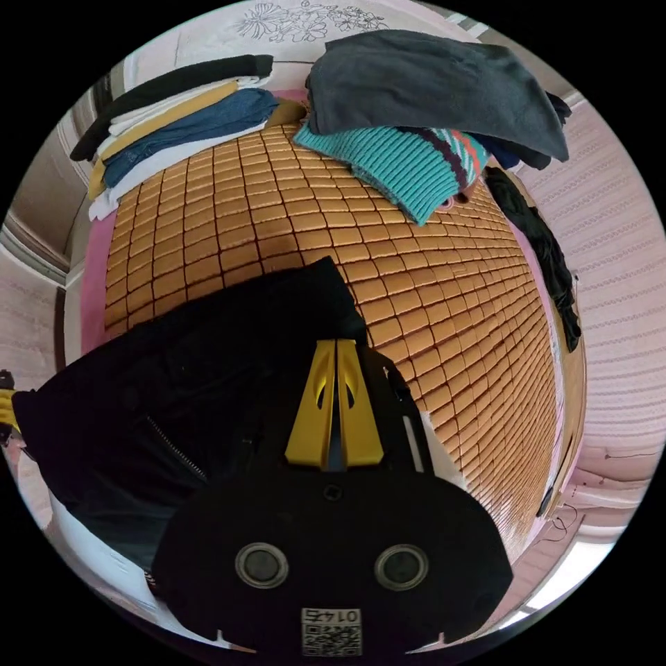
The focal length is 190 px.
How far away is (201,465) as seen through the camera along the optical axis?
0.362ft

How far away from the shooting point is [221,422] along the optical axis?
0.121m

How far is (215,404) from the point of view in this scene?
4.78 inches

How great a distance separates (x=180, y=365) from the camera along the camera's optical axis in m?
0.117

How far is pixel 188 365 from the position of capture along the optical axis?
0.119 meters

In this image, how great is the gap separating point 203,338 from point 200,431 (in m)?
0.070

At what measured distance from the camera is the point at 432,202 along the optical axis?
0.601ft

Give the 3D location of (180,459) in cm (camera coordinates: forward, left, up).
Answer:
(10.6, 12.0, -9.3)

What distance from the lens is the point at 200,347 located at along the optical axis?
0.403 ft

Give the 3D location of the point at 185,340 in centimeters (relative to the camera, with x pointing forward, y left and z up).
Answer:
(12.0, 11.1, -0.1)

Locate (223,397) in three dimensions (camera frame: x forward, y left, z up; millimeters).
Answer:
(124, 80, -41)

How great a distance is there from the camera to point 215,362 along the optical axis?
124 millimetres

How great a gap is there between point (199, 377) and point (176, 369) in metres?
0.021

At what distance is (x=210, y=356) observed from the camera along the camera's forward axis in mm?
124
